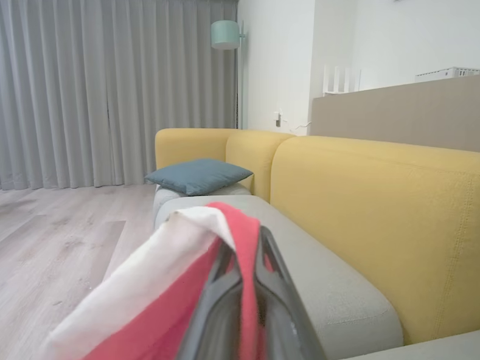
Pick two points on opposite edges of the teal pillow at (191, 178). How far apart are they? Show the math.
Real span ≈ 50.1 cm
Opposite edges: (160, 185), (243, 168)
Apparent span = sqrt((243 - 160)^2 + (185 - 168)^2) = 85 px
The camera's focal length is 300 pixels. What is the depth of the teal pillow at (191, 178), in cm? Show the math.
Depth = focal length * real span / apparent span = 300 * 50.1 / 85 = 176.8 cm
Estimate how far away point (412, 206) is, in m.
0.687
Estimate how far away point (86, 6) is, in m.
2.952
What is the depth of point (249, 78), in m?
2.995
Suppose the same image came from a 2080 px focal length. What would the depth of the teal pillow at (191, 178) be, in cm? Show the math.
Depth = focal length * real span / apparent span = 2080 * 50.1 / 85 = 1226.0 cm
